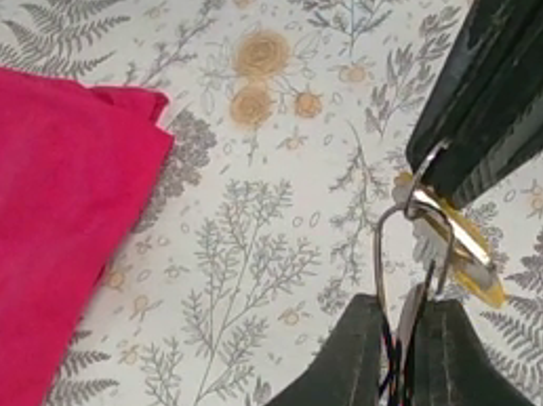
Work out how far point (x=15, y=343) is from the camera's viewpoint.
Maybe 51.1 centimeters.

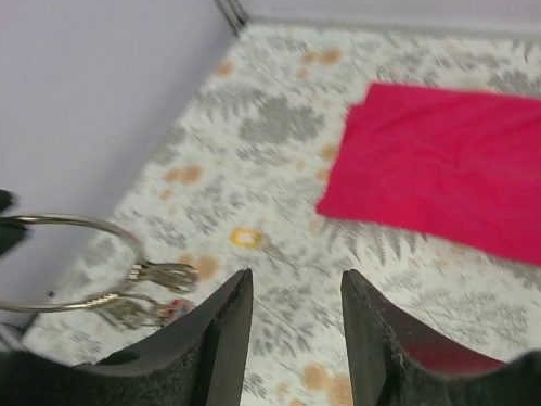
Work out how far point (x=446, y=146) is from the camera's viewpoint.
Maybe 51.9 centimeters.

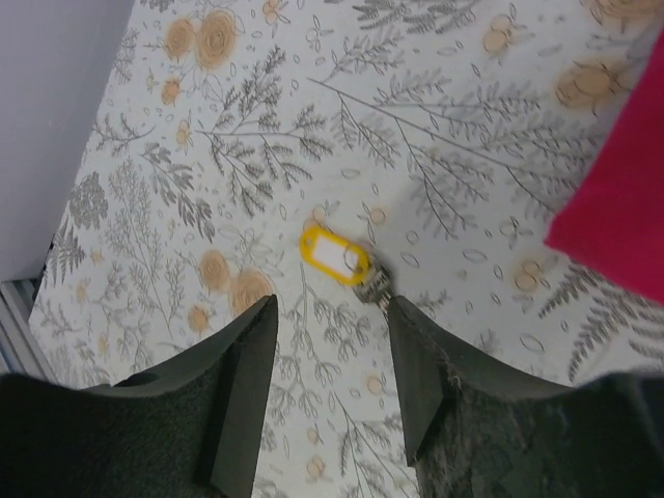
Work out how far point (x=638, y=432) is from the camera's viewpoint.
Maybe 3.3 centimeters.

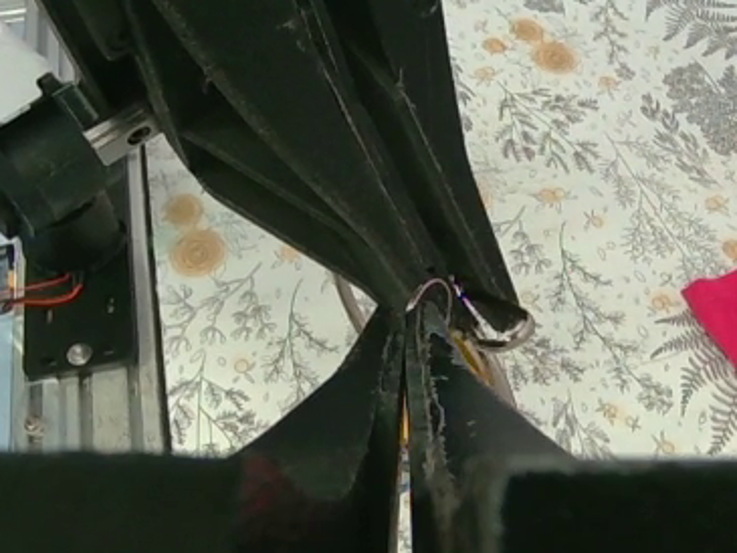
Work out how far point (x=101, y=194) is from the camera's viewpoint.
Maybe 52.5 centimeters.

